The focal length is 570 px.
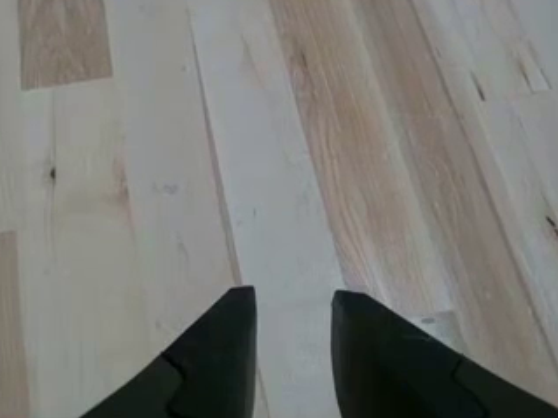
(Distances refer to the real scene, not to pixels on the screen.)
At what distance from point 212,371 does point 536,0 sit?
323 millimetres

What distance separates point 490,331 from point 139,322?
0.492ft

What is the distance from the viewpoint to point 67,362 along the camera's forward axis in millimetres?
229

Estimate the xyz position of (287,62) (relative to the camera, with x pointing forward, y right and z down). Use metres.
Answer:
(0.295, 0.004, -0.076)

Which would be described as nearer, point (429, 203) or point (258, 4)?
point (429, 203)

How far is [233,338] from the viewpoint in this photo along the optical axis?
8.1 cm

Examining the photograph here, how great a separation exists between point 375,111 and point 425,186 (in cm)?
4.6

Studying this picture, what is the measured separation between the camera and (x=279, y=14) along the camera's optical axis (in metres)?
0.31

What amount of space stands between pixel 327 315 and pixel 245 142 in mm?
91

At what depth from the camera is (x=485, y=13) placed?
317 mm

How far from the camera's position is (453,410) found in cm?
6.3

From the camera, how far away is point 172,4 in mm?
305

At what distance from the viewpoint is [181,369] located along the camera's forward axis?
7.0 centimetres

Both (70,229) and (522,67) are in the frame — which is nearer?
(70,229)

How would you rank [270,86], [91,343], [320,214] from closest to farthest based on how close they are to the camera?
[91,343], [320,214], [270,86]

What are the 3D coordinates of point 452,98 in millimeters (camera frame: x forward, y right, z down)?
(294, 87, -56)

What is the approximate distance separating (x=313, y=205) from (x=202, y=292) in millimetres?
65

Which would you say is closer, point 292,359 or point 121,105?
point 292,359

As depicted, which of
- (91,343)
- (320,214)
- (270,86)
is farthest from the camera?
(270,86)

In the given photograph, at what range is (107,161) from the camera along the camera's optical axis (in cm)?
26.6

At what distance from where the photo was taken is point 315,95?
288mm

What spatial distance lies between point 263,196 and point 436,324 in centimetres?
9.4

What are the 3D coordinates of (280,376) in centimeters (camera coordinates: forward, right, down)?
(23.4, 0.0, 6.9)
